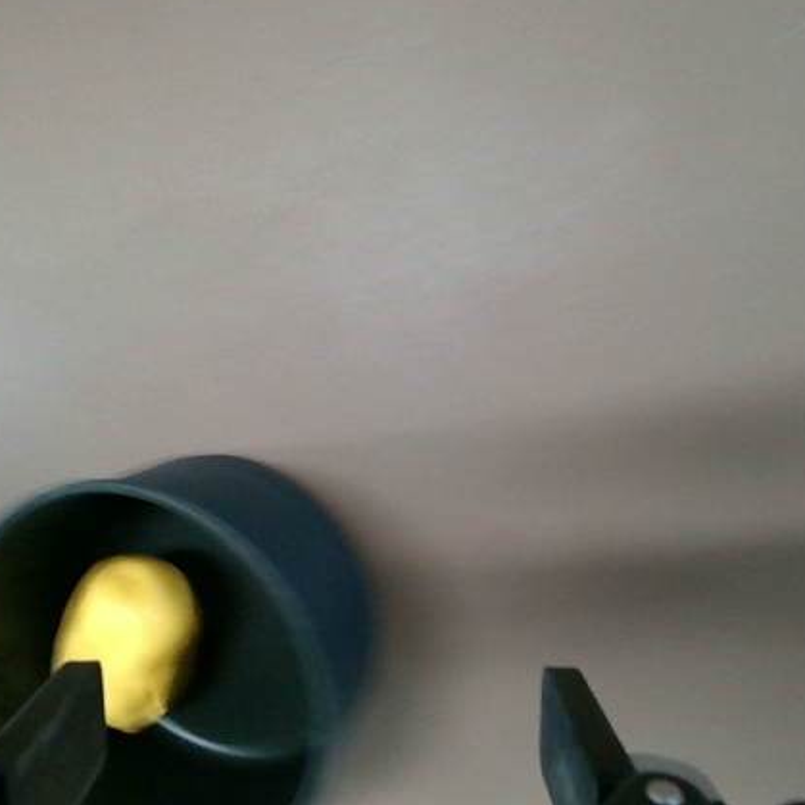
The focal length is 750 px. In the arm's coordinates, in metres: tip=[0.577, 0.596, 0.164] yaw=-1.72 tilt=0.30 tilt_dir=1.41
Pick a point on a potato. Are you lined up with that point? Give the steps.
Potato: pixel (129, 638)
Going straight down, the gripper lands at: (466, 504)
Error right in the image ≈ -0.130 m
Error up in the image ≈ -0.050 m
Image right, in the arm's axes = (cos(yaw), sin(yaw)) = (cos(-1.72), sin(-1.72)) = (-0.149, -0.989)
Image up, in the arm's axes = (-sin(yaw), cos(yaw)) = (0.989, -0.149)
Move = error right * image right + error up * image up = -0.130 * (-0.149, -0.989) + (-0.050) * (0.989, -0.149) = (-0.030, 0.136) m
New position = tip + move = (0.577, 0.596) + (-0.030, 0.136) = (0.547, 0.732) m
Distance to move = sqrt((-0.030)^2 + 0.136^2) = 0.139 m
Lined up (within 0.02 m)? 0.139 >= 0.02, so no
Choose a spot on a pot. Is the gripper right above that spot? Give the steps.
Pot: pixel (319, 600)
Going straight down, the gripper lands at: (466, 504)
Error right in the image ≈ -0.045 m
Error up in the image ≈ -0.025 m
Image right, in the arm's axes = (cos(yaw), sin(yaw)) = (cos(-1.72), sin(-1.72)) = (-0.149, -0.989)
Image up, in the arm's axes = (-sin(yaw), cos(yaw)) = (0.989, -0.149)
Move = error right * image right + error up * image up = -0.045 * (-0.149, -0.989) + (-0.025) * (0.989, -0.149) = (-0.018, 0.048) m
New position = tip + move = (0.577, 0.596) + (-0.018, 0.048) = (0.559, 0.644) m
Distance to move = sqrt((-0.018)^2 + 0.048^2) = 0.051 m
Lined up (within 0.02 m)? 0.051 >= 0.02, so no
